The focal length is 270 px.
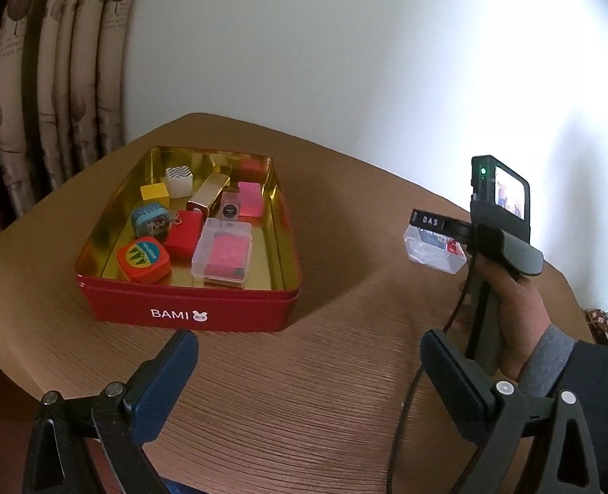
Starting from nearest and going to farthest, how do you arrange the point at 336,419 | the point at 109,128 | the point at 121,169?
the point at 336,419 < the point at 121,169 < the point at 109,128

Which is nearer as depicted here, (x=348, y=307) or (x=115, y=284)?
(x=115, y=284)

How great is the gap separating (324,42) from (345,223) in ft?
1.307

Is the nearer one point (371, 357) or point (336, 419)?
point (336, 419)

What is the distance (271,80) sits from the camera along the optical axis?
1.676 feet

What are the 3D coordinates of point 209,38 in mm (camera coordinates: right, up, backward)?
(-223, 490, -457)

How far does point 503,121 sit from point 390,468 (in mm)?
664

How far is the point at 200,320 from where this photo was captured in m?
0.189

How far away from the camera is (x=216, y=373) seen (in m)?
0.179

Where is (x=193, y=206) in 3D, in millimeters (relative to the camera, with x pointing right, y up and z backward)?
(-129, 47, -290)

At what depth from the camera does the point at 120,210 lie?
0.784ft

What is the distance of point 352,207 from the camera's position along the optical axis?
416mm

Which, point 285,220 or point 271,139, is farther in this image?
point 271,139

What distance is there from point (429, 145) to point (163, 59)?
2.283 feet

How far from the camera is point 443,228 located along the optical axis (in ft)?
0.771

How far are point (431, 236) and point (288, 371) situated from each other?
283mm

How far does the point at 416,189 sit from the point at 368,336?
17.00 inches

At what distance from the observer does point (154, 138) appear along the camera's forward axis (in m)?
0.426

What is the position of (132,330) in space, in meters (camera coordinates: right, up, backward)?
(-0.141, -0.067, -0.178)

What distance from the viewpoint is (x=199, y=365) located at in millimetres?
178

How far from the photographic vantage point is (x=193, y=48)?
1.563 ft

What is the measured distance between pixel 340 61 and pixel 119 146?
68.6 cm

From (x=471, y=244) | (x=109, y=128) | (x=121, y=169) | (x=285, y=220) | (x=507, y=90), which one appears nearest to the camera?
(x=471, y=244)
